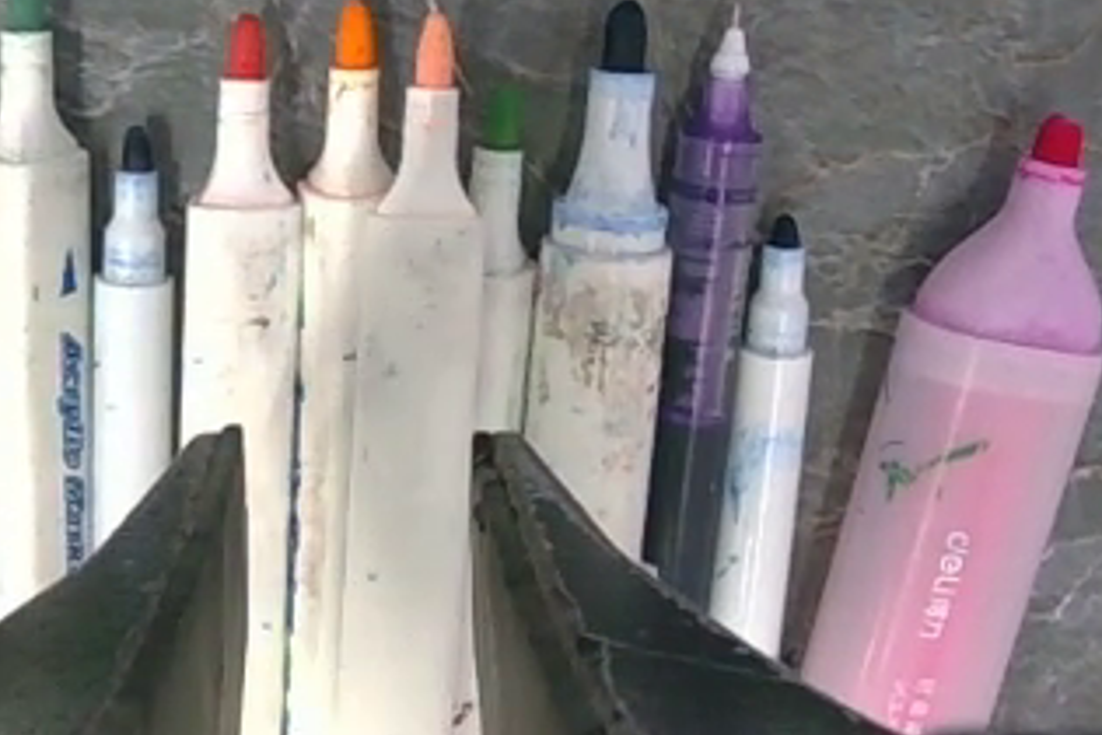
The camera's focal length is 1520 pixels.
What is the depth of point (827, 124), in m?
0.174
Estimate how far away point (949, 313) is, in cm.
17.1
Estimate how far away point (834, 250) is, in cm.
17.8
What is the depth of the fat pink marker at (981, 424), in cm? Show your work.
True size ≈ 2.2 cm
Opposite edges: (884, 395), (1075, 452)
Size in pixels = √((1075 − 884)² + (452 − 395)²) = 199 px
Depth = focal length × true size ÷ size in pixels = 1520 × 2.2 ÷ 199 = 16.8 cm
